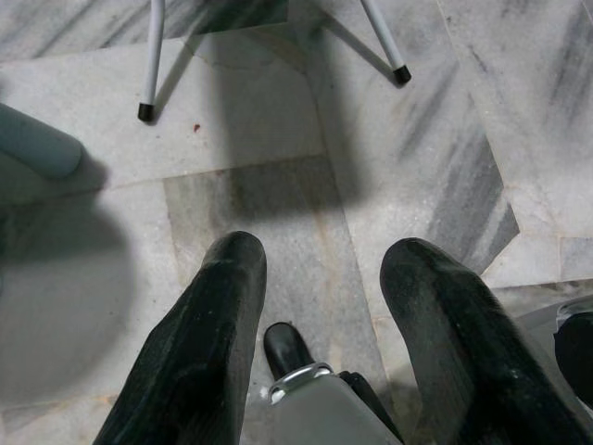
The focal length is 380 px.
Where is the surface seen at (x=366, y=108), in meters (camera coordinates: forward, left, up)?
(0.729, -0.126, 0.218)

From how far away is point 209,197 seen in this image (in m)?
0.680

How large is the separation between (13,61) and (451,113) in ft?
2.777

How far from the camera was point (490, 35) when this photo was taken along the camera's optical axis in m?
0.781

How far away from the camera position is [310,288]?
2.166 ft

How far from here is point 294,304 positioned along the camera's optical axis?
65.3cm

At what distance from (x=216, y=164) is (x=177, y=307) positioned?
650 millimetres

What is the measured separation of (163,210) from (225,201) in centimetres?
11.1

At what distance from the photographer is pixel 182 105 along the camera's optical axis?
70.9 centimetres

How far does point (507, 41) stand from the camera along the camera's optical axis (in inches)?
30.74

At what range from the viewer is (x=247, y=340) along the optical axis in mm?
76

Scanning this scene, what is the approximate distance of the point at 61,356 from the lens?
0.618 meters

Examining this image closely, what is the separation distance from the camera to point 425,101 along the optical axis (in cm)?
74.1

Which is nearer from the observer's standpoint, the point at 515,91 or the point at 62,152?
the point at 62,152

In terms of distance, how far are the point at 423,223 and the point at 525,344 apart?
0.663m

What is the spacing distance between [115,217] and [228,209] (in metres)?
0.200

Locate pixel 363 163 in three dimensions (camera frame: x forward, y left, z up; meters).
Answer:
(0.708, -0.117, 0.107)

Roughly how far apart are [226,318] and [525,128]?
0.849 meters

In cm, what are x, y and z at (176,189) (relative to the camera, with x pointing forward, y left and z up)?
(68.0, 22.6, 5.6)
